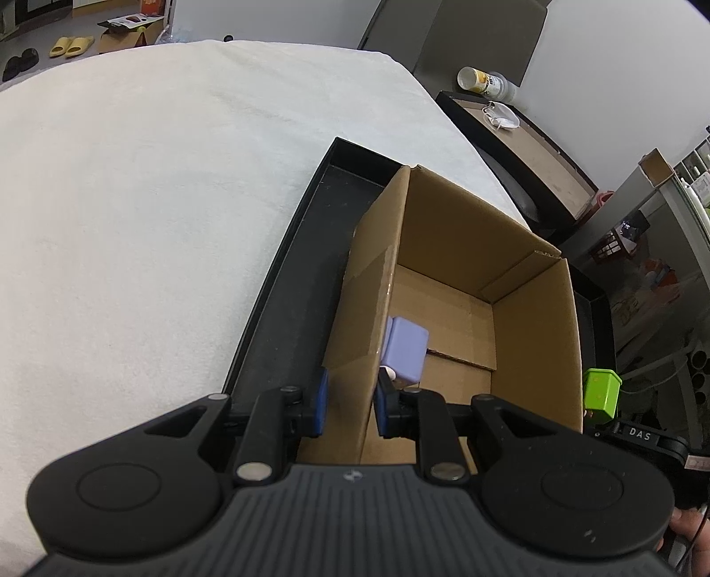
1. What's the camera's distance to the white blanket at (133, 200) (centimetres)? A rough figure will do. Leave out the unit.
22
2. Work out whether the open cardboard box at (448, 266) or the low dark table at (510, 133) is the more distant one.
low dark table
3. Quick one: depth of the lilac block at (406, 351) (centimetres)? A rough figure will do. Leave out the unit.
20
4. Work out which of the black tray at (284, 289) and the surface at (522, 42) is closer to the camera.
black tray at (284, 289)
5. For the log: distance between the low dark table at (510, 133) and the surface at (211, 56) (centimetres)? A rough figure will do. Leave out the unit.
66
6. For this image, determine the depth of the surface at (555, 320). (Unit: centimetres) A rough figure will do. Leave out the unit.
21
